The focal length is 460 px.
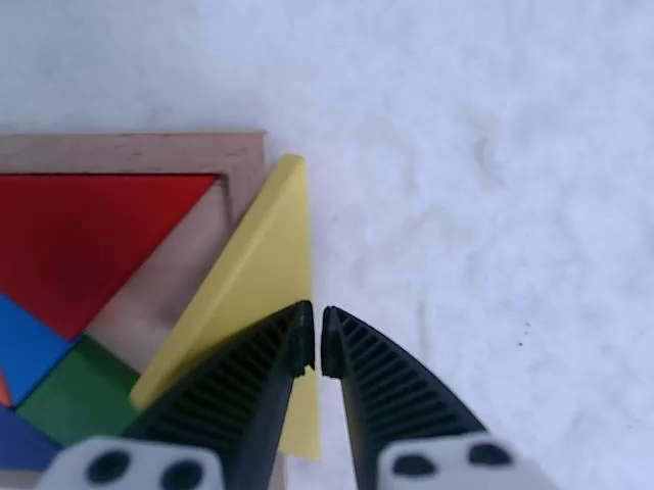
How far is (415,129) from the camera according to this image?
11.7cm

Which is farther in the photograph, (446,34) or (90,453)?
(446,34)

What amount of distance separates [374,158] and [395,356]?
5.1 centimetres

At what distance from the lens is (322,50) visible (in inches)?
4.39

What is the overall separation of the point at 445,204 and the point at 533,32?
4.5 cm

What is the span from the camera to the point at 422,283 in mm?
134

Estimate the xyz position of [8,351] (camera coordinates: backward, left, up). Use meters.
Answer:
(-0.129, 0.092, -0.030)

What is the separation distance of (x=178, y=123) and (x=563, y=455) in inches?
6.26

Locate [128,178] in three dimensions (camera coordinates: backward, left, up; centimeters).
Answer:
(-11.8, 5.3, 1.7)

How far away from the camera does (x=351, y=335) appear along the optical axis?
4.40 inches

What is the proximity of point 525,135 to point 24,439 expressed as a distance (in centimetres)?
17.2

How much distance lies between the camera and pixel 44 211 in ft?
0.401

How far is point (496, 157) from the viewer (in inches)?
4.66

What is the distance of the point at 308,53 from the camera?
112 mm

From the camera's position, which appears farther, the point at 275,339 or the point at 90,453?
the point at 275,339

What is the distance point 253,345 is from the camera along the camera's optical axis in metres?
0.107

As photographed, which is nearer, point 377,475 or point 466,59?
point 377,475
